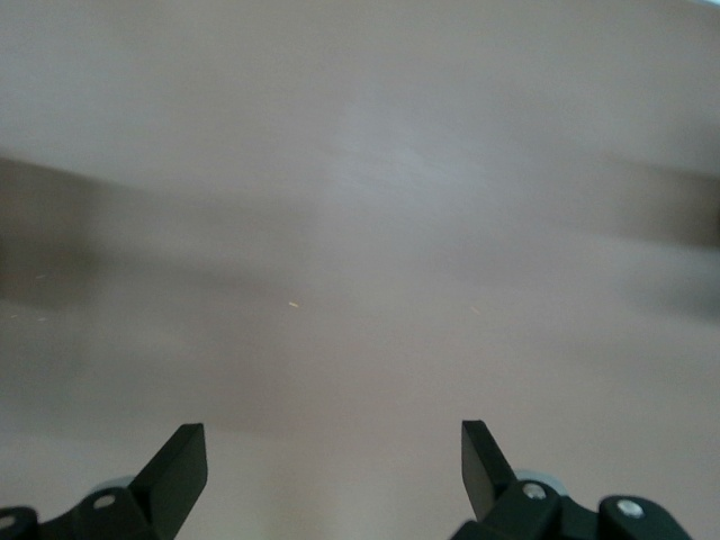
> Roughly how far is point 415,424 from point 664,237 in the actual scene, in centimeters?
Approximately 43.4 cm.
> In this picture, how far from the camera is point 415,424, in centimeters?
Approximately 62.4 cm.
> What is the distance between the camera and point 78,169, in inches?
Approximately 20.2 in.
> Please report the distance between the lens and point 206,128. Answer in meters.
Approximately 0.517 m.
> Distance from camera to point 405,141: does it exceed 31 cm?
Yes.
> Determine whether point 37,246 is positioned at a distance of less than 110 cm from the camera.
Yes.
